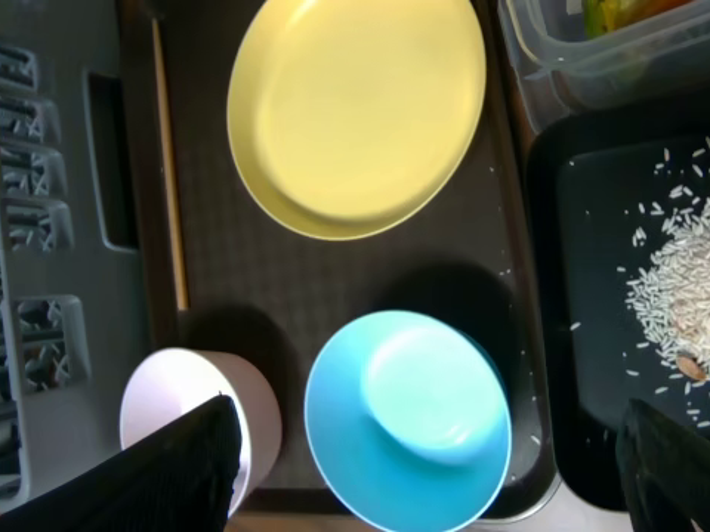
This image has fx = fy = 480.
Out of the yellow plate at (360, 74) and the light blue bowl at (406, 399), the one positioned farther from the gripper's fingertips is the yellow plate.
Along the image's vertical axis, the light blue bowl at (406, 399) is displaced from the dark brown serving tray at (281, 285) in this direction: down.
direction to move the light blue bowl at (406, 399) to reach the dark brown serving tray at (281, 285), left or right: left
